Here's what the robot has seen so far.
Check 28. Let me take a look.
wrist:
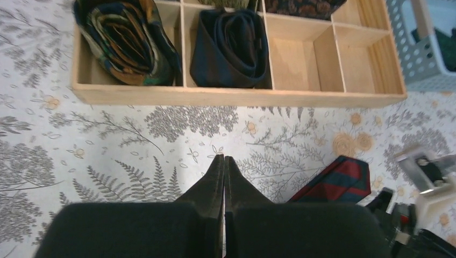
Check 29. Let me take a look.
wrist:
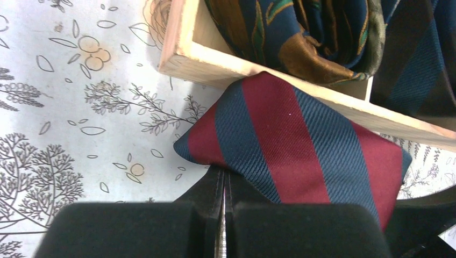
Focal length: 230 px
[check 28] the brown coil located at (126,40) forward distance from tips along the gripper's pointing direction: 0.163m.
